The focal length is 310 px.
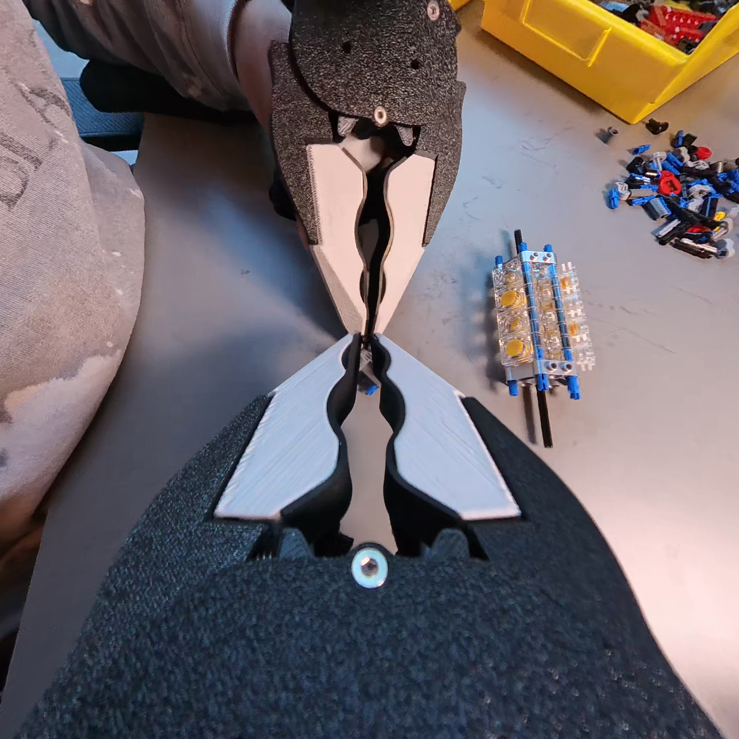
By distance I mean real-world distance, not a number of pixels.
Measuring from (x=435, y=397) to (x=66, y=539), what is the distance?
19.4cm

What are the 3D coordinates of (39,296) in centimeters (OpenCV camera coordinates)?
(-15.7, -3.5, 14.8)

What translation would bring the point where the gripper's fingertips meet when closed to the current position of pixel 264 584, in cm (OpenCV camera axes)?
(-1.7, 4.9, -10.3)

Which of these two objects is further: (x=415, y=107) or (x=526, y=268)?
(x=526, y=268)

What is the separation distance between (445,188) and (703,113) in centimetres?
32.2

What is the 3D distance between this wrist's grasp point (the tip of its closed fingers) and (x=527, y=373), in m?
0.090

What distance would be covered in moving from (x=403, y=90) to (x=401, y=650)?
0.184m

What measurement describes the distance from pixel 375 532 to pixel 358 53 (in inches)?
8.36

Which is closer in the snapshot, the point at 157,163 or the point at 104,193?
the point at 104,193

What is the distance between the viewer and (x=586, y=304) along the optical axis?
0.685ft

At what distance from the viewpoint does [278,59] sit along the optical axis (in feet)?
0.392

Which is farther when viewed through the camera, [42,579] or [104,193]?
[104,193]

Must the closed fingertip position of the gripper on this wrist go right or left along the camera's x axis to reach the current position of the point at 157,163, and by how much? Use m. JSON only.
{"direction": "left", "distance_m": 0.165}

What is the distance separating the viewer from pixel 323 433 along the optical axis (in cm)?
8.3

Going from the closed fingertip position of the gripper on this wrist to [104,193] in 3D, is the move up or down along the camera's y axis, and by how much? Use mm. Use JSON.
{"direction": "up", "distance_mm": 95}

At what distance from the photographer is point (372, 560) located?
0.054 meters

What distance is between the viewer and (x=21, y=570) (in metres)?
0.170

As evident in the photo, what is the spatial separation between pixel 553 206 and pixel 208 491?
0.947ft

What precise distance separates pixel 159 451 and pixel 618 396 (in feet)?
0.874

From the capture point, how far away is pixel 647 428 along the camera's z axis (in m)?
0.181

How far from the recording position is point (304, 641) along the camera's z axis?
0.044m

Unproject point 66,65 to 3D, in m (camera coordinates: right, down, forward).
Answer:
(-0.300, -0.301, 0.307)

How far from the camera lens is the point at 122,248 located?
0.191 m

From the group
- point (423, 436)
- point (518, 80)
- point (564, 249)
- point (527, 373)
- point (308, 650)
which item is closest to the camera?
point (308, 650)

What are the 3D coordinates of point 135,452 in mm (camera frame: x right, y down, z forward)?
(-127, 45, 168)

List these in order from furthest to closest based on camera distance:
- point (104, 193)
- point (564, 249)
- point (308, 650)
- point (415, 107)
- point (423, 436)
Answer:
point (564, 249)
point (104, 193)
point (415, 107)
point (423, 436)
point (308, 650)

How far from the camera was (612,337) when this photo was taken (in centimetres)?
20.0
